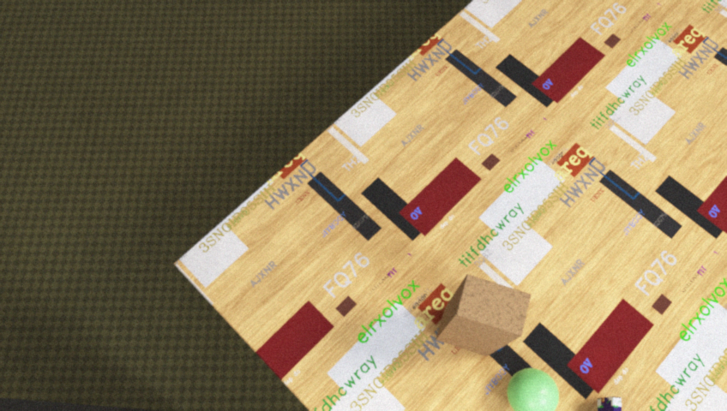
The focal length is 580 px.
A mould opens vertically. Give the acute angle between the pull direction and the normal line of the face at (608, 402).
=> Approx. 90 deg.
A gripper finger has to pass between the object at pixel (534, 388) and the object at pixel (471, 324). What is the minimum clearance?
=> Approx. 4cm.
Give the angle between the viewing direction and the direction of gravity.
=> Approx. 21 deg.
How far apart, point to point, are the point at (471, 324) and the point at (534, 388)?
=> Approx. 16cm.
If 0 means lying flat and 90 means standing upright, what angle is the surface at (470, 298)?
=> Approx. 0 deg.
